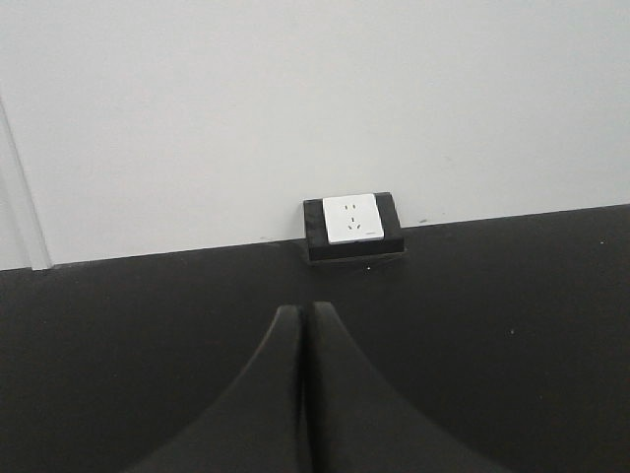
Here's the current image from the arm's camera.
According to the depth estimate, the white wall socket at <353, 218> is seventy-six centimetres from the camera.
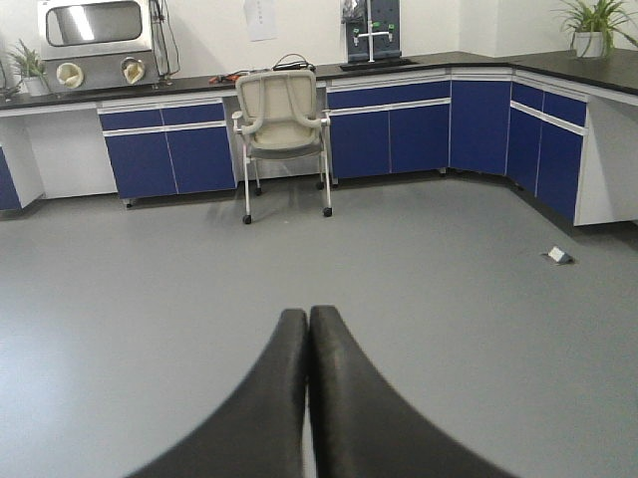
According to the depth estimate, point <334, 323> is eleven centimetres from the camera.
